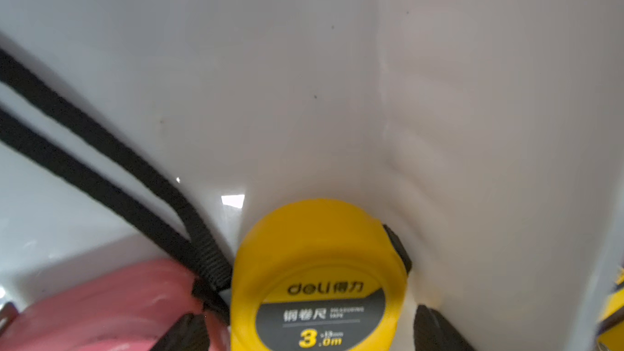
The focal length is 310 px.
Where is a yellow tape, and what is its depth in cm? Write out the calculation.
Position in the image: (314, 289)
Edges: (234, 278), (405, 291)
Size in the image = sqrt((405 - 234)**2 + (291 - 278)**2) = 171 px
Physical size ~ 4.9 cm
Depth = focal length * physical size / size in the image = 310 * 4.9 / 171 = 8.9 cm
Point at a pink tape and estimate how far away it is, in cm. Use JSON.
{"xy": [104, 332], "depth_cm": 9.0}
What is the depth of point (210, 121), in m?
0.09
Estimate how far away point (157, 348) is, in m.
0.07
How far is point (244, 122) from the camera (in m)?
0.09
